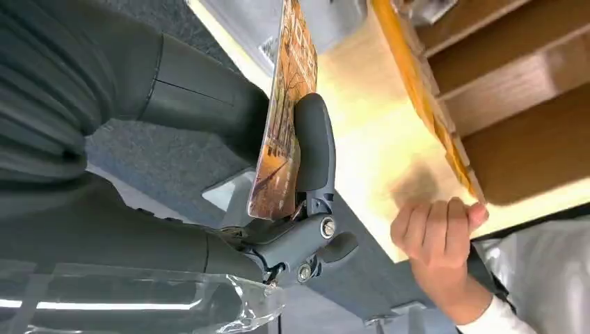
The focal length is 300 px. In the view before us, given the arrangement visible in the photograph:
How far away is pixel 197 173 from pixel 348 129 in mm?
1131

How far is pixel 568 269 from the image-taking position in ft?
2.213

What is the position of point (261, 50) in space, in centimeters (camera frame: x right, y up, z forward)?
(-2.4, 8.5, 21.5)

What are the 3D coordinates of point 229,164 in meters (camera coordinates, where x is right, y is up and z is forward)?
(-0.283, 0.020, 1.302)

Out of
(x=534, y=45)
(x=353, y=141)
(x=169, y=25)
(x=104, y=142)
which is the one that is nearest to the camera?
(x=534, y=45)

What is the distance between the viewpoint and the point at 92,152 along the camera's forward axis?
47.00 inches

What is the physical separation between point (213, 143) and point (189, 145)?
0.315 feet

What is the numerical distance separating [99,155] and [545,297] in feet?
4.941

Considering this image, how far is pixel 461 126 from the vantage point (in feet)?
0.737

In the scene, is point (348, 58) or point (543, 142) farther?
point (348, 58)

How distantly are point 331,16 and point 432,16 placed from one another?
67mm

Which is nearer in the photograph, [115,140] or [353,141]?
[353,141]

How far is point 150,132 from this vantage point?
115.0 centimetres

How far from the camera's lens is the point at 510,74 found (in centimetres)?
20.4

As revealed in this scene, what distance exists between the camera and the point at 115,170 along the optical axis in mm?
1275

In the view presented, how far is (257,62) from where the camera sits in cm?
22.4

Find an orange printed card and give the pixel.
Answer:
[285, 104]

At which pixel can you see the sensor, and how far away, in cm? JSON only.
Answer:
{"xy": [241, 25], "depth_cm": 20.0}

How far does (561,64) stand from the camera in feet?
0.651
